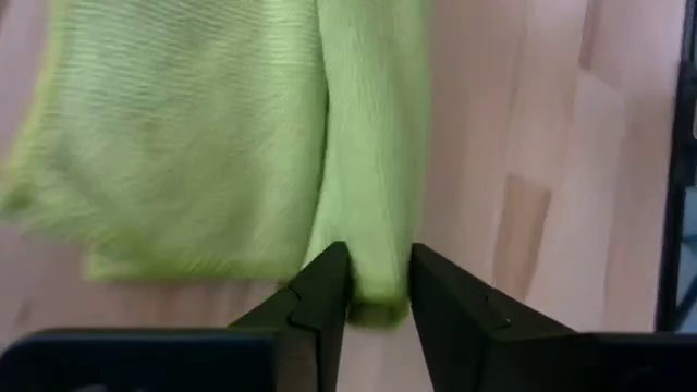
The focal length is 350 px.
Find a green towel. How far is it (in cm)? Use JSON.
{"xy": [221, 146], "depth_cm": 10.4}
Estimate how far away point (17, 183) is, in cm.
8.3
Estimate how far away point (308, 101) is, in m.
0.111
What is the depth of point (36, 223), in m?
0.085
